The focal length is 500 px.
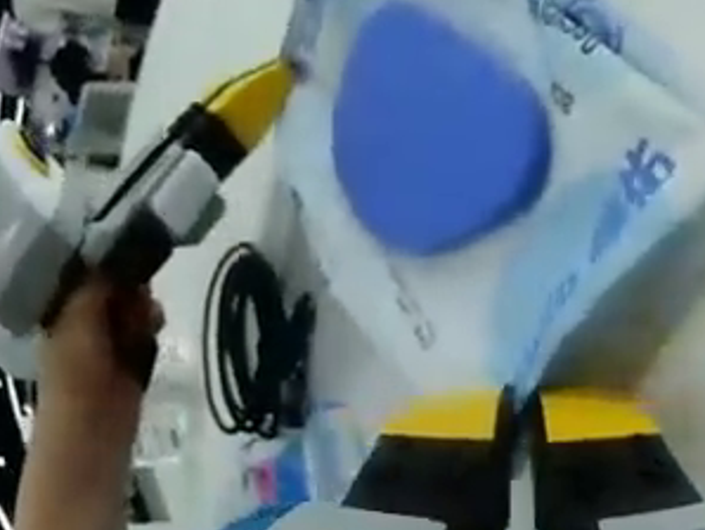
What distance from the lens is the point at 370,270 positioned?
17.5 cm

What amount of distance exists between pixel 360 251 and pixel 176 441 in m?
0.45

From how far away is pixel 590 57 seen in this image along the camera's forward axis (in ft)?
0.34

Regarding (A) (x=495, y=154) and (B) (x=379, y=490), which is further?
(A) (x=495, y=154)

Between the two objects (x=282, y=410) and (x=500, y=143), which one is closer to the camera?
(x=500, y=143)

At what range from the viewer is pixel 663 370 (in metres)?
0.10

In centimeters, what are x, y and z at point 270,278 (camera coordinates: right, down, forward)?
(-4.1, 0.7, 24.9)

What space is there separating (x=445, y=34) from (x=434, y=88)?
0.02 metres

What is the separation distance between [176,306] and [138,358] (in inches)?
9.60

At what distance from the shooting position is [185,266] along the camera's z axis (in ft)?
1.44

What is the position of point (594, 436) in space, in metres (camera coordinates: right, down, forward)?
(0.042, 0.034, 0.082)

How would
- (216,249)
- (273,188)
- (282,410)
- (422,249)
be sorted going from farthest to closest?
(216,249), (273,188), (282,410), (422,249)

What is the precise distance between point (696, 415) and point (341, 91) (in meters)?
0.17

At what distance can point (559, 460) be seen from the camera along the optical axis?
0.256 ft

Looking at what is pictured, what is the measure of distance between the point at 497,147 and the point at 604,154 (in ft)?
0.10

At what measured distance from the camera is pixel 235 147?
22.0 centimetres

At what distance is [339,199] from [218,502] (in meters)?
0.34

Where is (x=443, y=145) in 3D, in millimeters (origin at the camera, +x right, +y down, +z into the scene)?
(26, -35, 143)

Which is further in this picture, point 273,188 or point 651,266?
point 273,188

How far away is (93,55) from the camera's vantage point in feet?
7.30

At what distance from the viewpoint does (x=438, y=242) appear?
147 millimetres

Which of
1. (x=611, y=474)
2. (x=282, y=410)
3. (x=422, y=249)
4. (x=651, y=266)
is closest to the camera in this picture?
(x=611, y=474)

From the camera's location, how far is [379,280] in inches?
6.72
